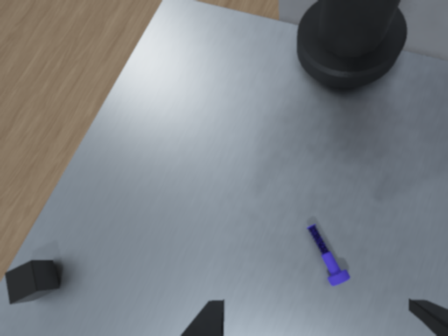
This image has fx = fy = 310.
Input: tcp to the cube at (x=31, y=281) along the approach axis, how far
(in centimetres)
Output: 10.5
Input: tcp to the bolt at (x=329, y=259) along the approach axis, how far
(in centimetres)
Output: 8.4
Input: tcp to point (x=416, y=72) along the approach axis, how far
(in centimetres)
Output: 12.8
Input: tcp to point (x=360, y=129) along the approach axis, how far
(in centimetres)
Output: 12.2
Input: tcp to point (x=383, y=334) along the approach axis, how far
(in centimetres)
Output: 7.4
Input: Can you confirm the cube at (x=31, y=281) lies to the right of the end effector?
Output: no
